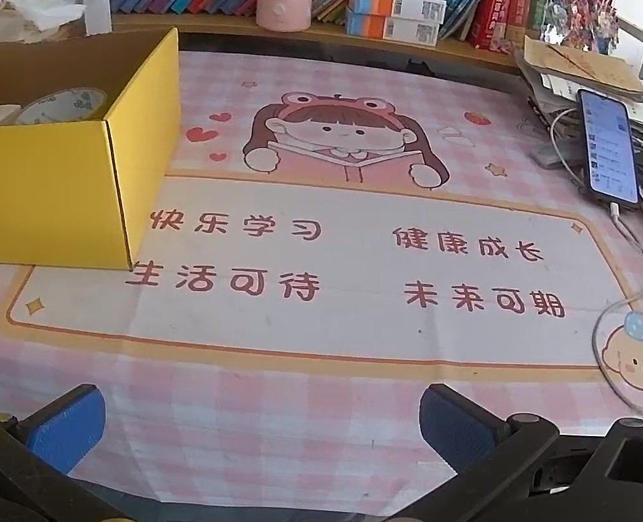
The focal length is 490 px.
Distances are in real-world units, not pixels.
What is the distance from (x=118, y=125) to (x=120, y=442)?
0.710 feet

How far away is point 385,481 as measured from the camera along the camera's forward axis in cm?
32.3

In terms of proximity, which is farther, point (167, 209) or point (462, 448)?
point (167, 209)

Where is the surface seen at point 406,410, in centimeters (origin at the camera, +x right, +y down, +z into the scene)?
(5.2, 8.8, 27.8)

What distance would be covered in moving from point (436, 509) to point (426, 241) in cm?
35.0

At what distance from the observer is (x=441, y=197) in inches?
17.94

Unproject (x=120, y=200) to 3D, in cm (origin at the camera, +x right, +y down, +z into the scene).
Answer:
(-12.8, -4.0, 29.3)

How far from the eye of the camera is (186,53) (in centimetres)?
69.9

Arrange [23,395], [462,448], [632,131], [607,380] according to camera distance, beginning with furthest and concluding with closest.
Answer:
[632,131], [607,380], [23,395], [462,448]

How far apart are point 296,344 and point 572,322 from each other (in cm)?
22.2

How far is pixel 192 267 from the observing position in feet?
1.129

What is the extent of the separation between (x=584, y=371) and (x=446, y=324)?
113mm

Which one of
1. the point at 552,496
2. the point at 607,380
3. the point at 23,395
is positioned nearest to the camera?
the point at 552,496

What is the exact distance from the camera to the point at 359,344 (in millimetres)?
311

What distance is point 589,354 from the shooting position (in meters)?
0.328

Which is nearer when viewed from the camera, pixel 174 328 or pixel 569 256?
pixel 174 328

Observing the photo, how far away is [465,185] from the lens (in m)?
0.480

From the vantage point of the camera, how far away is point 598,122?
20.46 inches

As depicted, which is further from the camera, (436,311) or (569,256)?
(569,256)

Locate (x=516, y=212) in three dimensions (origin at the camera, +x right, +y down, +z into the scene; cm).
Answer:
(19.3, -4.8, 45.6)

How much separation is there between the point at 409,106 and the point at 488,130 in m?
0.108

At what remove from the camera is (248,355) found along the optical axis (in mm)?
295

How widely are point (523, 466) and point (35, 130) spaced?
293 millimetres
